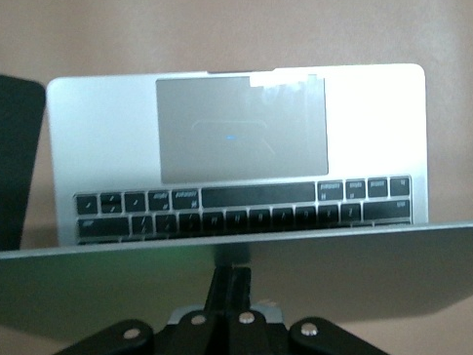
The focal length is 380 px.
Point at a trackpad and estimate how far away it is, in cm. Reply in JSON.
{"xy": [243, 130], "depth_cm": 30.5}
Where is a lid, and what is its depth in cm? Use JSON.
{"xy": [410, 265], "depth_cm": 19.7}
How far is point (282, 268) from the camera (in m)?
0.182
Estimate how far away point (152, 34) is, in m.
0.302
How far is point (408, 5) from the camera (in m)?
0.314
